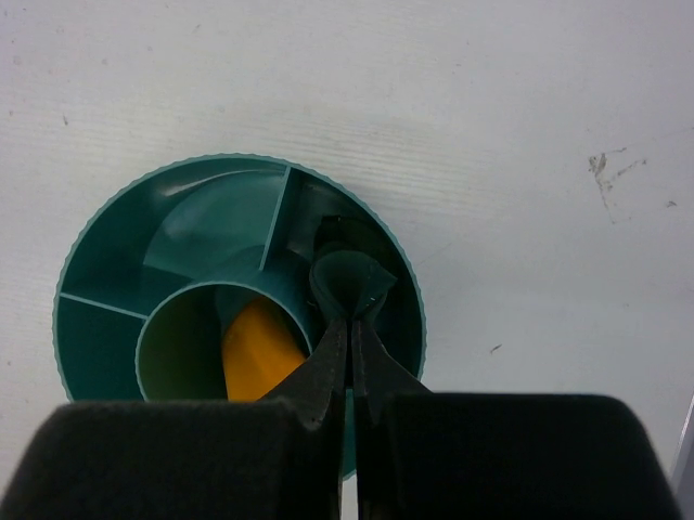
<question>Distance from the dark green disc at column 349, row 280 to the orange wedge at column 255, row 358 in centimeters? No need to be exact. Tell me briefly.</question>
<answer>Approximately 5 centimeters.</answer>
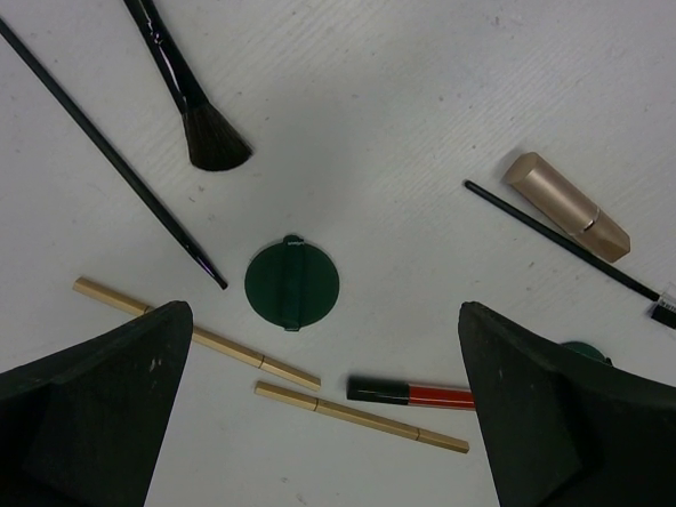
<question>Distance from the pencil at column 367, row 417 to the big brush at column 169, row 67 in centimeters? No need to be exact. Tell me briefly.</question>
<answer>Approximately 23 centimeters.</answer>
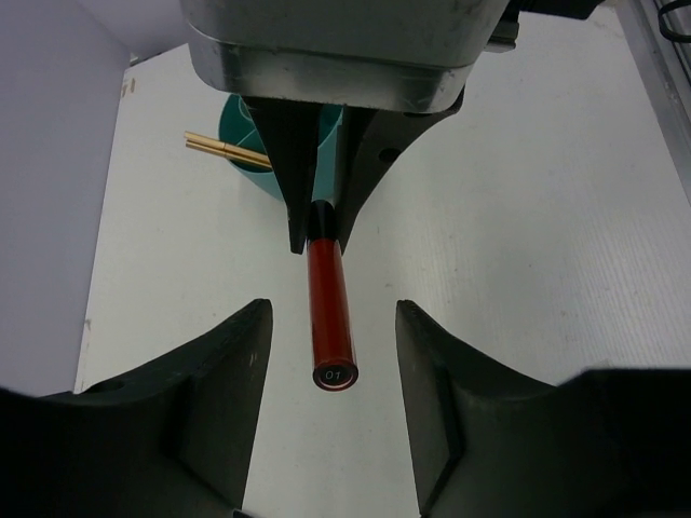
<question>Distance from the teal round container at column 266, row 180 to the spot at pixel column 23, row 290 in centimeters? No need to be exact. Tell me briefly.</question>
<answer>Approximately 34 centimeters.</answer>
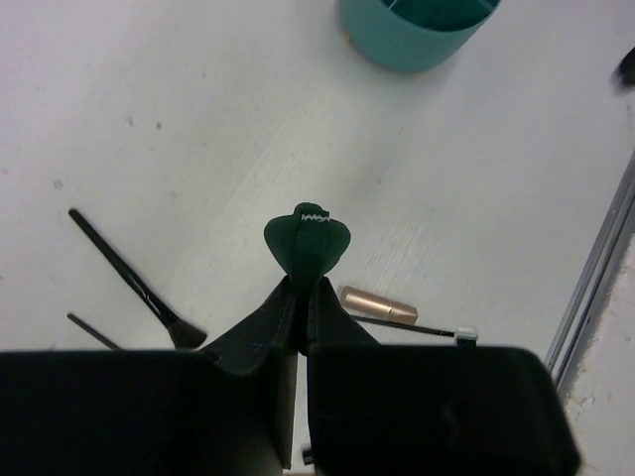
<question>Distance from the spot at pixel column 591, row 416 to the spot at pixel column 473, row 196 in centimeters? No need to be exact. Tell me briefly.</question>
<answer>Approximately 28 centimeters.</answer>
